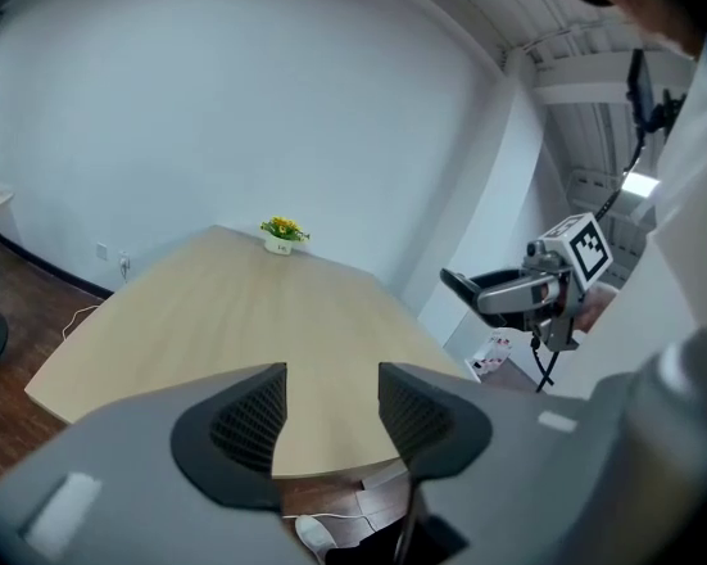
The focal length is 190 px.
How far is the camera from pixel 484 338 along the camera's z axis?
65.07 inches

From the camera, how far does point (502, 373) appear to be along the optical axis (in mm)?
1946

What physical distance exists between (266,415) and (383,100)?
1.352 m

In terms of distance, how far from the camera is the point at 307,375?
1.169ft

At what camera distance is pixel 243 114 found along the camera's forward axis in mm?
662

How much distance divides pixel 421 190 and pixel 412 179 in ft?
0.346

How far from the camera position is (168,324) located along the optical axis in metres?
0.279

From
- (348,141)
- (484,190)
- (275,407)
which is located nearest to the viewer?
(275,407)

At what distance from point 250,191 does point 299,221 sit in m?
0.301

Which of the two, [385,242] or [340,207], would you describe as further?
[385,242]

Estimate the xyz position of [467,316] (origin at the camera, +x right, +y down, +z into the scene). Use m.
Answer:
(0.925, 0.278, 1.457)

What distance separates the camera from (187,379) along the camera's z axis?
22.4 centimetres

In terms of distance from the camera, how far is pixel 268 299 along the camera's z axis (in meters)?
0.524

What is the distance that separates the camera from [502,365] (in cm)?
198.4

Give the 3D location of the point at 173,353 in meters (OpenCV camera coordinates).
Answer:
(-0.302, 0.126, 0.242)

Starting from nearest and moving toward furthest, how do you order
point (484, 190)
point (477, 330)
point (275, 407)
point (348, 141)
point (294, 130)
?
point (275, 407), point (294, 130), point (348, 141), point (484, 190), point (477, 330)

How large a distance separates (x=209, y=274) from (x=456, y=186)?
1.551 meters

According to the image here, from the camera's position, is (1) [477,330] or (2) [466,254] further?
(1) [477,330]

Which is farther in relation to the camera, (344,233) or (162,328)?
(344,233)

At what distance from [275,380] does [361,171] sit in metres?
1.135

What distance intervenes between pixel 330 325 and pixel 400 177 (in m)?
1.006

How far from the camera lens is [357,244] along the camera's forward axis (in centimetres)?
118.2

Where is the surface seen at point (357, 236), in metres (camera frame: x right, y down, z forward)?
(0.025, -0.279, 1.161)
